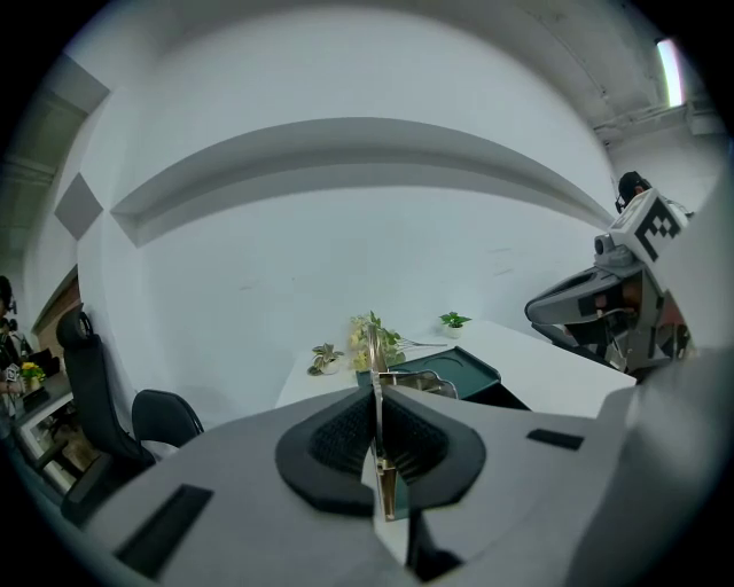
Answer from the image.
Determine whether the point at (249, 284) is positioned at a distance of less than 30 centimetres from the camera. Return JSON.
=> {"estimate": false}
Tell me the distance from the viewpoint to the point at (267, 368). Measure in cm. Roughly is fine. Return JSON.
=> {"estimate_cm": 56}
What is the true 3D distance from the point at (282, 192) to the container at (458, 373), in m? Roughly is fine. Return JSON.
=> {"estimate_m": 0.71}
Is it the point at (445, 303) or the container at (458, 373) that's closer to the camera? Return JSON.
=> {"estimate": "container at (458, 373)"}
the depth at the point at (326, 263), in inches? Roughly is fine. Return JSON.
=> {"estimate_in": 22}
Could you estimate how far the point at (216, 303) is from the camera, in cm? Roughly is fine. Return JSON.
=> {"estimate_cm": 50}
